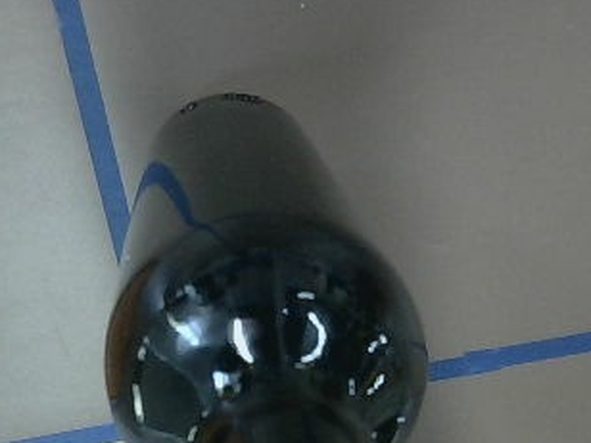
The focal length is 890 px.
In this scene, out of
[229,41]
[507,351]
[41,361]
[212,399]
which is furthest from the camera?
[507,351]

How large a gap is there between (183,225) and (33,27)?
0.174 m

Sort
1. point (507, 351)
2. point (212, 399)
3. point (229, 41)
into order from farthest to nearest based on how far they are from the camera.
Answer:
point (507, 351)
point (229, 41)
point (212, 399)

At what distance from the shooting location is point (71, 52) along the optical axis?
1.156 ft

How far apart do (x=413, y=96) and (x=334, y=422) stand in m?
0.230

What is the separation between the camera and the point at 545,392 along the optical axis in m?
0.418

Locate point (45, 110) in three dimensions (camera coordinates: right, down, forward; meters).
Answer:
(-0.100, -0.045, 0.357)

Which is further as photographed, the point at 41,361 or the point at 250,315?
the point at 41,361

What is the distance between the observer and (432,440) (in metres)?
0.418

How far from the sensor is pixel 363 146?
377 millimetres

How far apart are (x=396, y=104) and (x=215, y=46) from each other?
7.7cm

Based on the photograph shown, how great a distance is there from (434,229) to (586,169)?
0.068m

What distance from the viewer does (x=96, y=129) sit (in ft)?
1.186

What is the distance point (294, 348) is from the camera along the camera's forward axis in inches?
7.01

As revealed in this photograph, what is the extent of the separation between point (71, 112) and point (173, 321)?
0.196m

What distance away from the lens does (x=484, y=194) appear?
38.9 cm

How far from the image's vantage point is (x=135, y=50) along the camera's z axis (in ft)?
1.166

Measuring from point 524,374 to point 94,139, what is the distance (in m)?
0.221

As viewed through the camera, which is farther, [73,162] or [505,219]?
[505,219]

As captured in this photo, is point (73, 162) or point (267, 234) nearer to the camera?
point (267, 234)

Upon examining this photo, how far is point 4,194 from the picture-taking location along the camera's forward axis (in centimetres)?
36.3

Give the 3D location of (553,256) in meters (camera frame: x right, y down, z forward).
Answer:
(0.113, 0.016, 0.400)

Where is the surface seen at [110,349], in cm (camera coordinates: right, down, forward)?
(-4.2, 2.9, 19.8)
